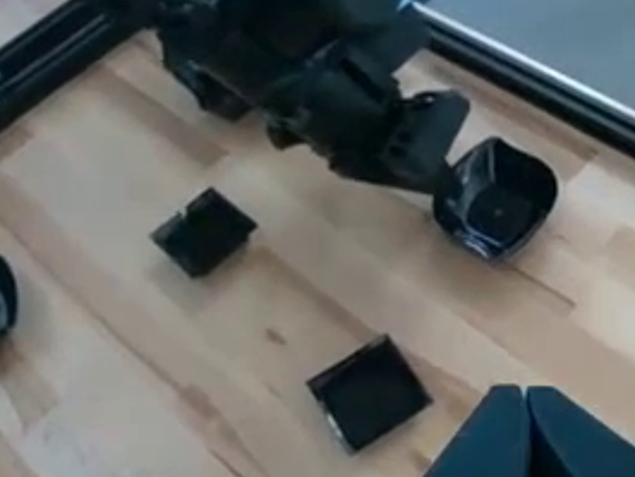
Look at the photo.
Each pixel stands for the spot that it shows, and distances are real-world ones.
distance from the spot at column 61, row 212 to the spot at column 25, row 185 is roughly 5.3 cm
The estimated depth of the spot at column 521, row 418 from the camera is 9.1 cm.
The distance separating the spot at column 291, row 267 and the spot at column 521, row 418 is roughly 50.8 cm.
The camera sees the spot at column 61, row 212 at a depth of 69.8 cm.
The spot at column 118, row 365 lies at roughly 58.9 cm from the camera.
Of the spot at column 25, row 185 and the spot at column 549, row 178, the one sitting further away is the spot at column 25, row 185.
